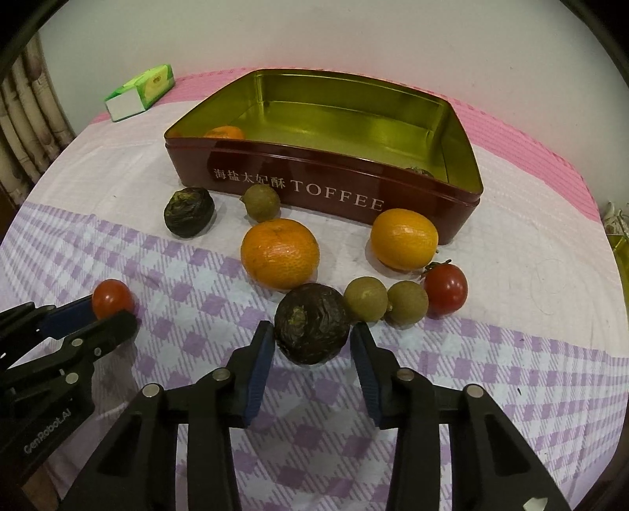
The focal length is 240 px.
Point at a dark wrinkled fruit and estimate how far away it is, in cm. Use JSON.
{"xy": [311, 316], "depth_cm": 10.5}
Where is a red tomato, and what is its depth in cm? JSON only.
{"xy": [112, 297], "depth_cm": 10.9}
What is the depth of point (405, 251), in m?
0.124
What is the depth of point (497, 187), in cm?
19.3
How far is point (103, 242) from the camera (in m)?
0.154
